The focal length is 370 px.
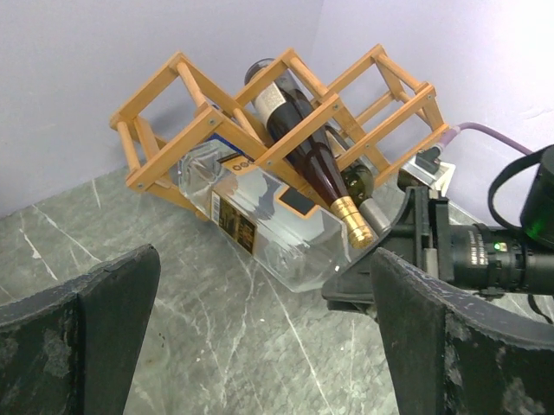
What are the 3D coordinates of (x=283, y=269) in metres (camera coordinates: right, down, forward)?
(0.006, 0.057, 0.346)

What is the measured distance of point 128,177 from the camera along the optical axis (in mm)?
407

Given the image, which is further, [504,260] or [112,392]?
[504,260]

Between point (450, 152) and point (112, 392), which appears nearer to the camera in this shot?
point (112, 392)

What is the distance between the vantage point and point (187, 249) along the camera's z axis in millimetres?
542

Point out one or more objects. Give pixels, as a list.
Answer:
- dark wine bottle [305,143]

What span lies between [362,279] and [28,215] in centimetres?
48.5

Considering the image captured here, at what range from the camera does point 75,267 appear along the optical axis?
49.1 cm

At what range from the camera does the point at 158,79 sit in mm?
454

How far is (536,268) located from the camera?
0.284m

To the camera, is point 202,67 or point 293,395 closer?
point 293,395

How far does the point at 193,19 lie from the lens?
568 mm

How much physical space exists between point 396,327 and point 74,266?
48.6 centimetres

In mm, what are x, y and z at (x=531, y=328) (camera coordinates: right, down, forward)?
(50, 24, 72)

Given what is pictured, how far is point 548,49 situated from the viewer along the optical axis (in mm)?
551

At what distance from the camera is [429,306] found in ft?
0.298

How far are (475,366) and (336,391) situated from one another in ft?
1.358

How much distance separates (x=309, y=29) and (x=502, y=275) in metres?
0.661
